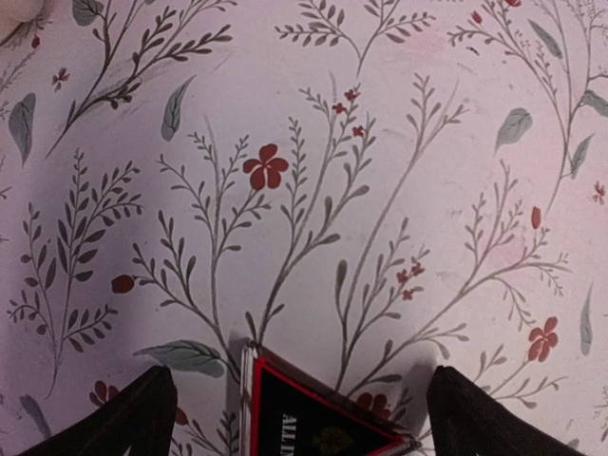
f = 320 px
> In this picture, how far from the camera is pixel column 48, row 58, in cm? Just the number.
10.2
> What's the length of the vector from pixel column 272, row 112 to the black-and-red triangular marker at pixel column 313, row 418, in cm? Just the number.
10.0
> what is distance of pixel column 199, row 251 to the camera
In cm, please. Just the number.
9.8
> Between pixel column 244, row 93 and pixel column 48, row 58, what's the distance, in cm? Just the number.
10.1
> Need depth of pixel column 264, row 416 from the camera. In cm, please. Just the number.
9.2
> How far off is the black-and-red triangular marker at pixel column 313, row 418 from whoever took this picture, in cm? Just the number.
9.2
